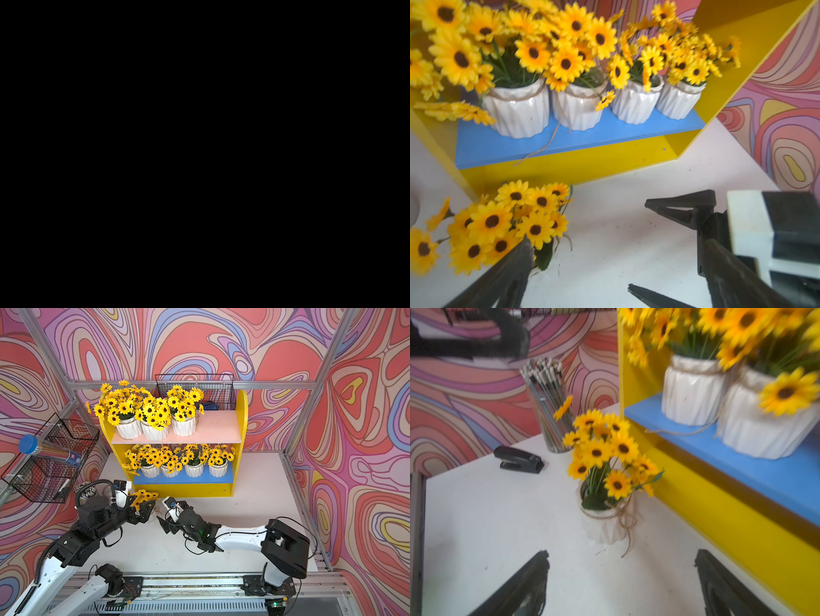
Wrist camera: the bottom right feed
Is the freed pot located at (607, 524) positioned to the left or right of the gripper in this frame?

With the gripper as reference, the freed pot located at (607, 524) sits to the left.

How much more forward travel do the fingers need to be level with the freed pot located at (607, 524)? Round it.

For the fingertips to be even with the freed pot located at (607, 524), the arm must advance 13 cm.

